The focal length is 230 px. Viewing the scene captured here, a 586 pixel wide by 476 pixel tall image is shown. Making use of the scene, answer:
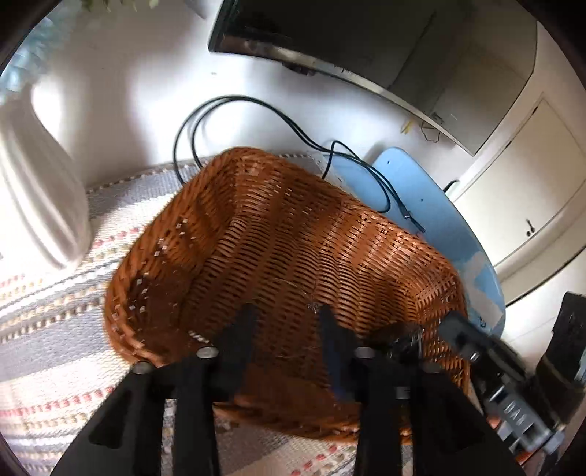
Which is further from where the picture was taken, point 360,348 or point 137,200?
point 137,200

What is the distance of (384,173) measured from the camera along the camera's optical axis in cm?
38.5

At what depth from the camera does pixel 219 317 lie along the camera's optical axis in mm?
152

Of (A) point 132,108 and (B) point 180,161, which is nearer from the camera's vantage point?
(A) point 132,108

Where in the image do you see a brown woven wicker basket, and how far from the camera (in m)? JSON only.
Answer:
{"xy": [277, 249], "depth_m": 0.203}

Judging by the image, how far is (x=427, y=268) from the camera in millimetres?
220

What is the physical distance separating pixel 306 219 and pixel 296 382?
5.67 inches

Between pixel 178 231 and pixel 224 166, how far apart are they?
0.068 meters

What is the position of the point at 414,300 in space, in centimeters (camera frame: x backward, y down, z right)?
(-23.5, 5.9, 15.1)

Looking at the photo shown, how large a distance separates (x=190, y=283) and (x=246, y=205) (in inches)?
3.67

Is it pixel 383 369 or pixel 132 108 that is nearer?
pixel 383 369

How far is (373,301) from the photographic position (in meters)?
0.210

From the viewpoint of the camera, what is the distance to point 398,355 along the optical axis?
0.464ft

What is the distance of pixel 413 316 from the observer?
0.222 metres

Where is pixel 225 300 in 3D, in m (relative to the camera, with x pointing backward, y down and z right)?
(-0.162, 0.037, -0.047)

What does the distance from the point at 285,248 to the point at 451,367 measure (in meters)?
0.205

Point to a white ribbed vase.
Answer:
(40, 205)

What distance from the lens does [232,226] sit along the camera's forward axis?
198 mm

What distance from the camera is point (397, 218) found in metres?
0.347

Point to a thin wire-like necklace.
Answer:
[314,308]
